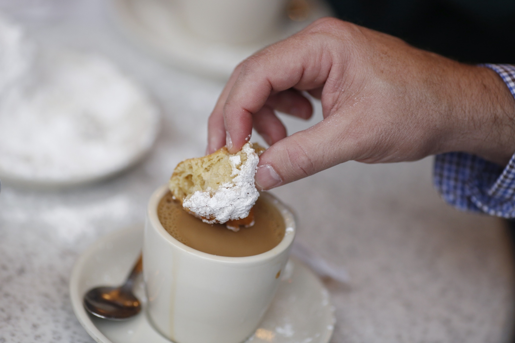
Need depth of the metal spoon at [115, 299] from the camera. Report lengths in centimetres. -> 37.5cm
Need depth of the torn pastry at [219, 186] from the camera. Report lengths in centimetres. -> 35.3cm
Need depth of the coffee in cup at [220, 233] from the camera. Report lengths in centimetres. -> 36.8cm
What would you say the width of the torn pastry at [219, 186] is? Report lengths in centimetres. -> 4.5cm
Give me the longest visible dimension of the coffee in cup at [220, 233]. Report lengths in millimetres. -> 70mm
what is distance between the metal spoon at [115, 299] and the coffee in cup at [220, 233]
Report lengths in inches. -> 2.9in
